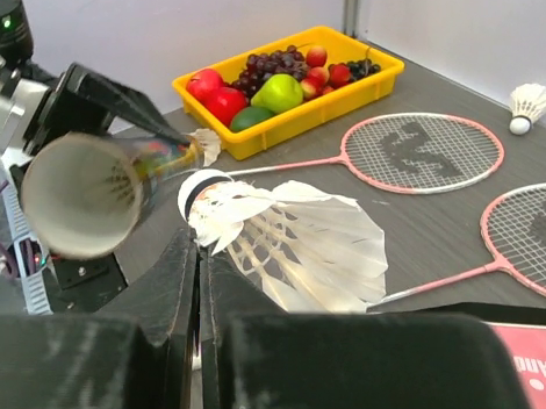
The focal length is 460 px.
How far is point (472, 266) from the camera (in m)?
0.556
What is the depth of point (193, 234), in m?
0.140
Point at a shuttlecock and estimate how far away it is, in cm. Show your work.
Location: (533, 100)
Opposite edges: (512, 92), (537, 118)
Apparent size = sqrt((537 - 512)**2 + (118 - 92)**2) = 36 px
Physical size ~ 5.8 cm
Distance = focal length * physical size / apparent size = 460 * 5.8 / 36 = 74.1 cm
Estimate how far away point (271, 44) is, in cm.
94.6
